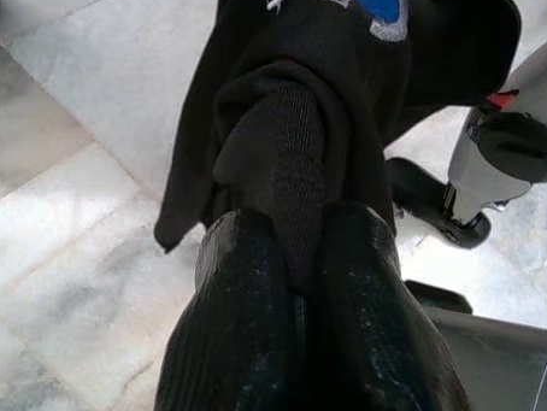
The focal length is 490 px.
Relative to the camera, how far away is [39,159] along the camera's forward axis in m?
0.694

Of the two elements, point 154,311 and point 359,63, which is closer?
point 359,63

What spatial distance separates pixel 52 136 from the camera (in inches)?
27.76

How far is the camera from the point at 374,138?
12.7 centimetres

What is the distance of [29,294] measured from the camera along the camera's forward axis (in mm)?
648

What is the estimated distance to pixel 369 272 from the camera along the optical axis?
6.7 centimetres

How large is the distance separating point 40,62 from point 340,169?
0.748 m

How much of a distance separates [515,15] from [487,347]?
0.144 m

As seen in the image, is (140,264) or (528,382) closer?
(528,382)

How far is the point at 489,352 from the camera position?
22.0 centimetres

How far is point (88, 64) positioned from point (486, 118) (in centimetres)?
58.1

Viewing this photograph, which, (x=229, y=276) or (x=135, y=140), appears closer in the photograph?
(x=229, y=276)

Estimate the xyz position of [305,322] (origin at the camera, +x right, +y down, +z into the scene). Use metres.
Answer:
(0.004, 0.016, 0.067)

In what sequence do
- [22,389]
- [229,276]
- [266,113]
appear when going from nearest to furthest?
[229,276]
[266,113]
[22,389]

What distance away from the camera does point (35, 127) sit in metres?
0.705

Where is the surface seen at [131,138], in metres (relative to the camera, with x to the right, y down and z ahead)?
(-0.216, -0.102, 0.721)

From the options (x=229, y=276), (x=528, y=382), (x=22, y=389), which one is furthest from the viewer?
(x=22, y=389)

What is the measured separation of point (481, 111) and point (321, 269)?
0.448m

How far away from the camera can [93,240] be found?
2.223 feet

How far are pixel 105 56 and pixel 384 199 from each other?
718 millimetres

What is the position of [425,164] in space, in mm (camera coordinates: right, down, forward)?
(239, -65, 772)

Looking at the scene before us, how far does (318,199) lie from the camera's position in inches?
3.58
